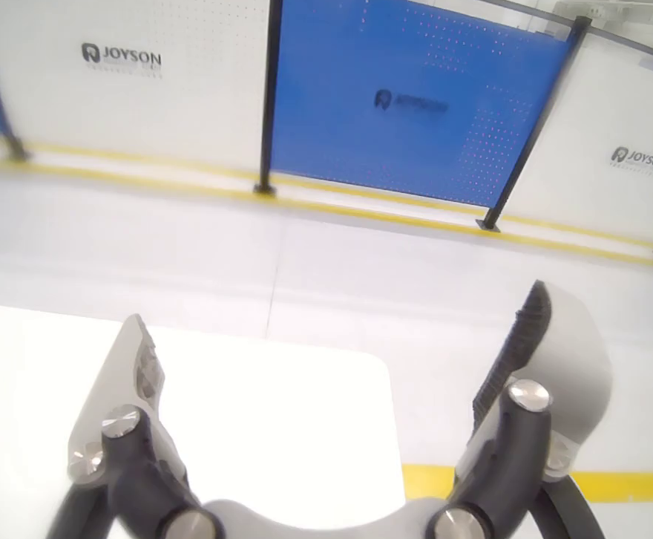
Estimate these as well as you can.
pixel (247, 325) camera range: 52.0 inches
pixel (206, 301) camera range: 54.9 inches
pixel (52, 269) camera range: 55.6 inches
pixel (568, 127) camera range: 79.2 inches
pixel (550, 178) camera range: 86.5 inches
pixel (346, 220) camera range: 79.1 inches
